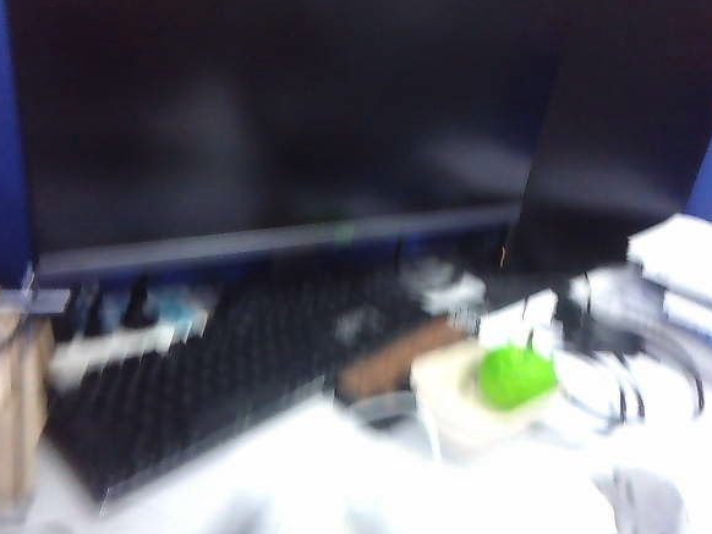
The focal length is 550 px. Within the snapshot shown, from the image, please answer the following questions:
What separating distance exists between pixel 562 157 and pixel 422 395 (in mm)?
456

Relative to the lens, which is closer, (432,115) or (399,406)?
(399,406)

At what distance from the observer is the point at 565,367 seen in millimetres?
707

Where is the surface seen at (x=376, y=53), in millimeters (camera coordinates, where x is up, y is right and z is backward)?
(218, 21, -569)

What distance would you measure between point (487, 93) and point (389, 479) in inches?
18.14

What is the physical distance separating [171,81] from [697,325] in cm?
69.5

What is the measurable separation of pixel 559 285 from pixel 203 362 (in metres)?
0.597

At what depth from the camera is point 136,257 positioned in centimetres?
52.0

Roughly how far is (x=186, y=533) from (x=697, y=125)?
902 millimetres

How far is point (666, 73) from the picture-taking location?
2.619 feet

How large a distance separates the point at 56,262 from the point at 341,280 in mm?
342

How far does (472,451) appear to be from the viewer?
0.540 m

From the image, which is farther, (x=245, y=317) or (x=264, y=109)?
(x=245, y=317)

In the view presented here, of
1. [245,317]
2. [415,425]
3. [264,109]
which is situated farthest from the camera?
[245,317]

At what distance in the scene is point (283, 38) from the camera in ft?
1.672

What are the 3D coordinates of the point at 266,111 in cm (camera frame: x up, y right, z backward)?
(14.8, -8.6, -53.2)

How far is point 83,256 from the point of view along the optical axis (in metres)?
0.495

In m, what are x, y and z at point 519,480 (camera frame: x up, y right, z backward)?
(-0.203, 0.155, -0.523)

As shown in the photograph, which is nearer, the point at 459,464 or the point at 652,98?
the point at 459,464

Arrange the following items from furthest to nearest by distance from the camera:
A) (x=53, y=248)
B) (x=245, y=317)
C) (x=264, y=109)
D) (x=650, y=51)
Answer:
(x=650, y=51) → (x=245, y=317) → (x=264, y=109) → (x=53, y=248)

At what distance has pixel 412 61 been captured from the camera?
0.599 metres

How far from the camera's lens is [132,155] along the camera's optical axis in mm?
485

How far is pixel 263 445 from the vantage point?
20.48 inches
